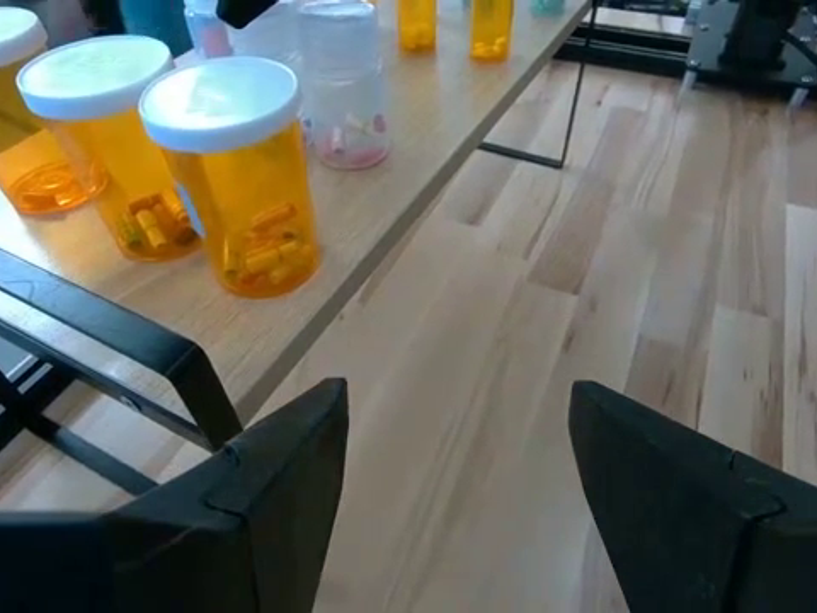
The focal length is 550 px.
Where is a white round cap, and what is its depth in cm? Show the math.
Location: (84, 82)
Edge pixels: (22, 96), (170, 59)
Span in pixels = √((170 - 22)² + (96 - 59)²) = 153 px
Physical span ≈ 4.3 cm
Distance from the camera = focal length · physical span / span in pixels = 550 · 4.3 / 153 = 15.5 cm
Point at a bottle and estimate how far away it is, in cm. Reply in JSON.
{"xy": [337, 143], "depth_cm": 23.1}
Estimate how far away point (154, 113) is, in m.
0.146
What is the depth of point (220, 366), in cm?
17.0
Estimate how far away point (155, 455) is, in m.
0.314
